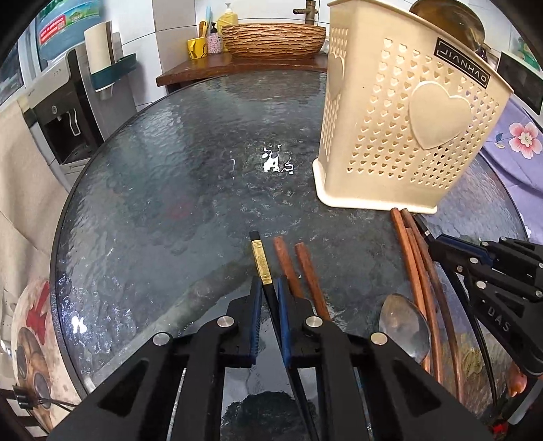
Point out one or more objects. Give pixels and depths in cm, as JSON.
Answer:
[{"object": "chopstick", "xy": [263, 263], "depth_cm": 13.8}, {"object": "spoon", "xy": [407, 328], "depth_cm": 10.4}, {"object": "utensil holder", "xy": [405, 131], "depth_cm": 10.5}]

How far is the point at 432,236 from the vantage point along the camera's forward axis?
0.143 meters

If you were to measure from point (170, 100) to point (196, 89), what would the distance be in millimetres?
67

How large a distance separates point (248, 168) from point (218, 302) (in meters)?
0.128

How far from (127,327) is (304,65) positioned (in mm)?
707

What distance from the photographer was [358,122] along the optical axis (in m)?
0.107

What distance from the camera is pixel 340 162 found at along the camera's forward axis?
0.136 metres

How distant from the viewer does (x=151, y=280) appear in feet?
0.424

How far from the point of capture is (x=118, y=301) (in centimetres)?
11.6

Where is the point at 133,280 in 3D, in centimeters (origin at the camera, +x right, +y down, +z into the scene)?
(-10.3, 4.4, 12.8)

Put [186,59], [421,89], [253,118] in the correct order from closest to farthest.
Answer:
[421,89], [253,118], [186,59]

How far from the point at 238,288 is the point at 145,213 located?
0.367 feet

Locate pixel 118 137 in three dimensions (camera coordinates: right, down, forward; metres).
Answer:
(-0.252, -0.140, 0.260)

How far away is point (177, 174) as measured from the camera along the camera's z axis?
195mm

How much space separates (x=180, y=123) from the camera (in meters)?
0.265

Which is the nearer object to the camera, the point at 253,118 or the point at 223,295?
the point at 223,295

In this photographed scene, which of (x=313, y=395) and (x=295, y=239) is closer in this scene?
(x=313, y=395)

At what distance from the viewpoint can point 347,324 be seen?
0.376ft
